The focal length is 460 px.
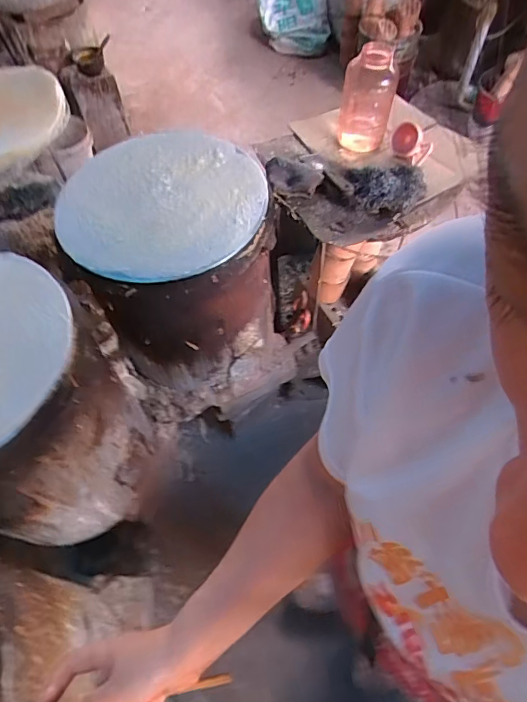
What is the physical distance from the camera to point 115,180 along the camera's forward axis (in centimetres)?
86.5

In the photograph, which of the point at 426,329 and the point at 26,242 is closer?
the point at 426,329

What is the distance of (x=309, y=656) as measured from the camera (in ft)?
4.046

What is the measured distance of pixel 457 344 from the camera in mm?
218

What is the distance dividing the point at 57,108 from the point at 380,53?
688mm

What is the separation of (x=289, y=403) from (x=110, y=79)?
1673 mm

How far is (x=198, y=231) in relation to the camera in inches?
30.85

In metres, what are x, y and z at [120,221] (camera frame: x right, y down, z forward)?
(-0.250, -0.226, 0.804)

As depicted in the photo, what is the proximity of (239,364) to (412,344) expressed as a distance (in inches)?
33.19

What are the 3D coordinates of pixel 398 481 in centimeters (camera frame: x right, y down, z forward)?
(7.9, 7.7, 27.1)

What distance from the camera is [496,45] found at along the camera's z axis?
2162 mm

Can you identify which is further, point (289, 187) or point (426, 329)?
point (289, 187)

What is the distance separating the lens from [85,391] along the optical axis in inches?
27.17

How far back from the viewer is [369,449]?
0.278 m

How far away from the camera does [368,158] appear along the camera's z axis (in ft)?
3.420

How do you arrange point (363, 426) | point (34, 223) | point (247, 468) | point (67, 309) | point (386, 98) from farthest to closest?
1. point (247, 468)
2. point (34, 223)
3. point (386, 98)
4. point (67, 309)
5. point (363, 426)

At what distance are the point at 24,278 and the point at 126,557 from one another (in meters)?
0.943

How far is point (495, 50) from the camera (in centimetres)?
218.7

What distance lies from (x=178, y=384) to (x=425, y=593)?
80.1 centimetres

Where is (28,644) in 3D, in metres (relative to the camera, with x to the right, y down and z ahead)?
(-0.274, 0.343, 0.539)

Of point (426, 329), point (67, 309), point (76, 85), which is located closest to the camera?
point (426, 329)

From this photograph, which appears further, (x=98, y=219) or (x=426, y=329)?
(x=98, y=219)

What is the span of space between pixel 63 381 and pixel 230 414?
2.322 feet
